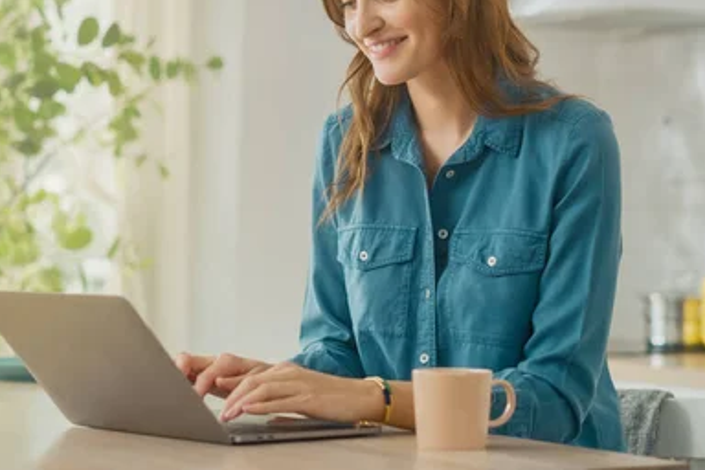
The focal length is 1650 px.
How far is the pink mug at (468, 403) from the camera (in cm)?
153.2
